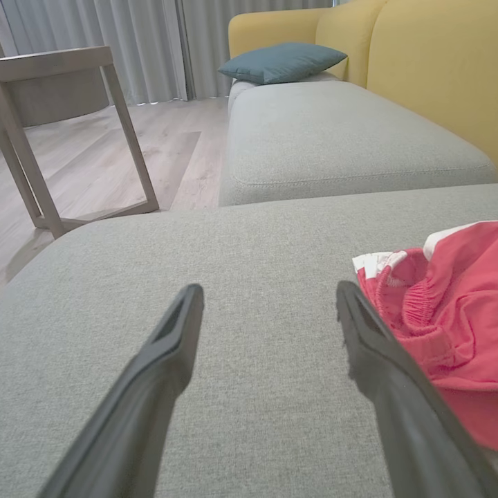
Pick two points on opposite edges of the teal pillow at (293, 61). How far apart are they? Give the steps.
True size ~ 64.6 cm
Endpoints: (218, 69), (346, 56)
Size in the image = sqrt((346 - 218)**2 + (69 - 56)**2) = 129 px
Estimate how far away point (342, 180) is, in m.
0.64
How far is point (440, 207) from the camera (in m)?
0.41
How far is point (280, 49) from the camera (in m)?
1.69
